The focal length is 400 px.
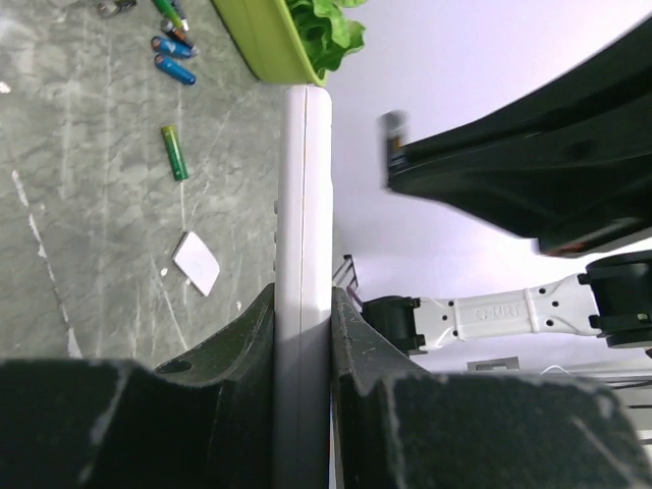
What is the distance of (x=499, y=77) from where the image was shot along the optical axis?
693mm

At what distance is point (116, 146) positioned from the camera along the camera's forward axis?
0.266 metres

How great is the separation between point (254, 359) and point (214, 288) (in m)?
0.282

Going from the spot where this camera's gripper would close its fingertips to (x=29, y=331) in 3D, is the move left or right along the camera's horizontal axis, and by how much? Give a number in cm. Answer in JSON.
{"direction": "left", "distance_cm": 13.9}

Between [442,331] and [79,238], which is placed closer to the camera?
[79,238]

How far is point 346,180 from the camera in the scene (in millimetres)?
801

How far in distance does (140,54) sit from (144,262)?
0.162 meters

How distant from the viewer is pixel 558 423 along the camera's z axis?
3.3 cm

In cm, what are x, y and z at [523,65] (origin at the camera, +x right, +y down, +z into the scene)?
(34.2, -31.3, 68.0)

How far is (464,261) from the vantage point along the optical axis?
2.582 feet

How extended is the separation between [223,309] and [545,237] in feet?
0.880

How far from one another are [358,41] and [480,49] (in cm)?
30.2

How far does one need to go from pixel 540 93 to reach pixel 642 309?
0.359 m

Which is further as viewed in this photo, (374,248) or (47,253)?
(374,248)

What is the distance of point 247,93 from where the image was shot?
48.0cm

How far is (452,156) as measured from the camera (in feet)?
0.556

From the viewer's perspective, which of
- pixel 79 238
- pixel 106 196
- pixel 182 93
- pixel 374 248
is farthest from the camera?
pixel 374 248

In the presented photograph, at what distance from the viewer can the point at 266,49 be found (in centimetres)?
45.6

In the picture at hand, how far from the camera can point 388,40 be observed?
721 millimetres

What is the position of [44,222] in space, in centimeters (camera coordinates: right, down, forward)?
(-14.9, -1.3, 21.0)

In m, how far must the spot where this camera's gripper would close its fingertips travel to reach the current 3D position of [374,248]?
0.684

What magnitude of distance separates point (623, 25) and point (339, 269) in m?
0.613

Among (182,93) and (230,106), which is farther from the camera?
(230,106)

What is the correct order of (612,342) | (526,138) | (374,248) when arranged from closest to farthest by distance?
1. (526,138)
2. (612,342)
3. (374,248)

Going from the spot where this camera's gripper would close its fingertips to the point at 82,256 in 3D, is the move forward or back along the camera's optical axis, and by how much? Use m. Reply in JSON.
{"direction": "forward", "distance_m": 0.079}

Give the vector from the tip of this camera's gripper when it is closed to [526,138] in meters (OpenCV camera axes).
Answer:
(0.084, -0.060, 0.004)

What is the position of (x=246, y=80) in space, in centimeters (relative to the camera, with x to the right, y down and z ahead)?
(-9.6, -20.2, 48.3)
